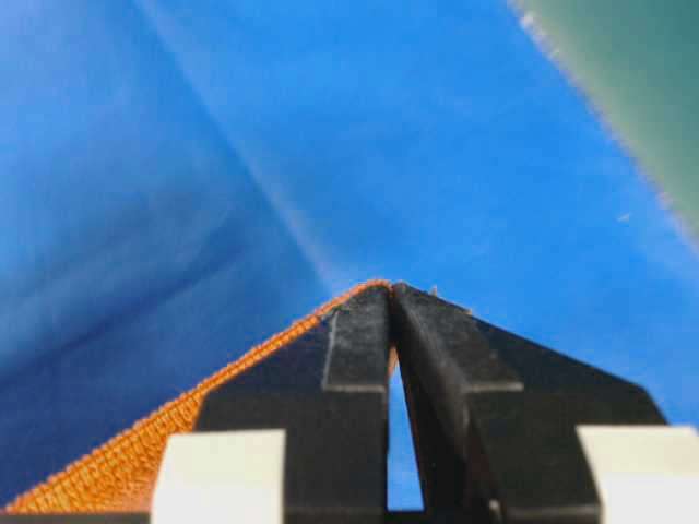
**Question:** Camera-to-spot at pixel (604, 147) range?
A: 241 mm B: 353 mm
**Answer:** B

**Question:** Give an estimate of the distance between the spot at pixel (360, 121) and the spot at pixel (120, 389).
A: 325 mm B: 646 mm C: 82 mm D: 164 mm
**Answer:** D

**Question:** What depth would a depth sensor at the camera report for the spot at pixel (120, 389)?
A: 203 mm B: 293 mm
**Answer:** B

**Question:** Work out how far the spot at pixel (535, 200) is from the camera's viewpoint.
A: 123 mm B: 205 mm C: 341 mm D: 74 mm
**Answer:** C

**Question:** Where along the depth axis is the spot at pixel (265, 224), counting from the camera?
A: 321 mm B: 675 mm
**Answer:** A

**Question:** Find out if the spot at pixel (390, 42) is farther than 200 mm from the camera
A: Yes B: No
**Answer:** A

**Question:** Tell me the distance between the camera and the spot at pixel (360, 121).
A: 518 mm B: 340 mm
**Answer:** B

